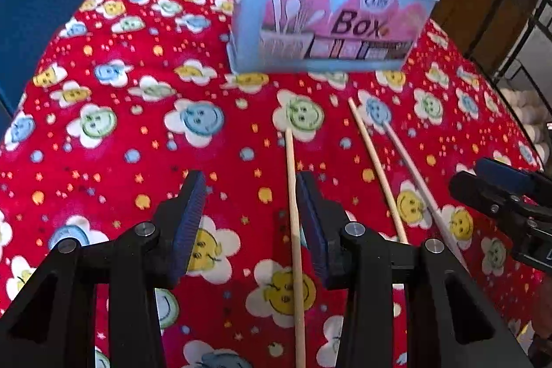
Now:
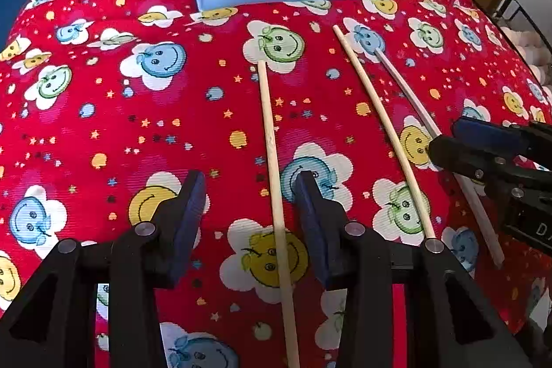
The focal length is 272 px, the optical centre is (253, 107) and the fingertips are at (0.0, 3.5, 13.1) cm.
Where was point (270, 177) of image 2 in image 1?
[291, 228]
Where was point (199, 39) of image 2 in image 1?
[236, 104]
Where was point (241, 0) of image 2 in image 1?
[272, 68]
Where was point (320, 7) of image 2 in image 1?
[339, 81]
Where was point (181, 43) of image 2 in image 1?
[220, 105]
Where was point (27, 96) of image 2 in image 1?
[70, 131]
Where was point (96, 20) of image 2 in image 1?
[134, 65]
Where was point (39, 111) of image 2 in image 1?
[83, 148]
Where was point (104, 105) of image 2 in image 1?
[149, 154]
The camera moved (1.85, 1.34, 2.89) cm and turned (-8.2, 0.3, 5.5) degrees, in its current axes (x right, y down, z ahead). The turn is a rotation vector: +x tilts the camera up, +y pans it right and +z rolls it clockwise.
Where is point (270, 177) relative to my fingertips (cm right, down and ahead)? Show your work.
In image 1: (291, 228)
Lens distortion: too large to triangulate
Estimated depth ≈ 12.5 cm
Right of the camera = (x − centre x) × depth / focal length = (270 − 253) × 12.5 / 272 = 0.8 cm
Down from the camera = (y − centre y) × depth / focal length = (177 − 107) × 12.5 / 272 = 3.2 cm
Offset = (right, down, depth) − fingertips = (0.8, 3.2, 12.5) − (0.0, 3.5, 13.1) = (0.8, -0.3, -0.6) cm
Would closing now pinch that exact spot? yes
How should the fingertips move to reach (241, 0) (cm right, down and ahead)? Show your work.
In image 1: (272, 68)
Lens distortion: too large to triangulate
Estimated depth ≈ 19.3 cm
Right of the camera ≈ -0.8 cm
Down from the camera ≈ -8.0 cm
Offset = (right, down, depth) − fingertips = (-0.8, -8.0, 19.3) − (0.0, 3.5, 13.1) = (-0.8, -11.5, 6.2) cm
Would closing now pinch that exact spot? no
